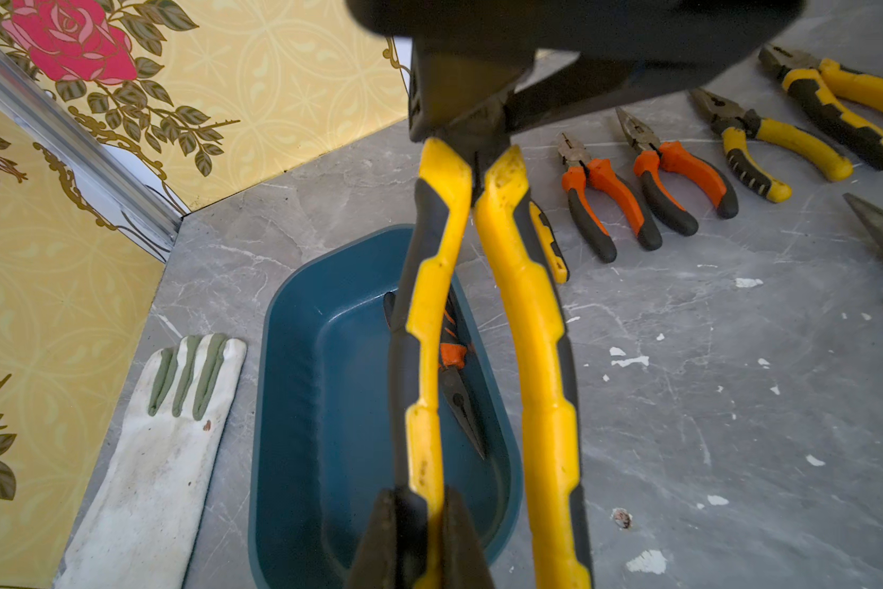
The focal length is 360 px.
- distance from fingertips to the teal storage box @ (x=329, y=412)?
- roughly 22.8 centimeters
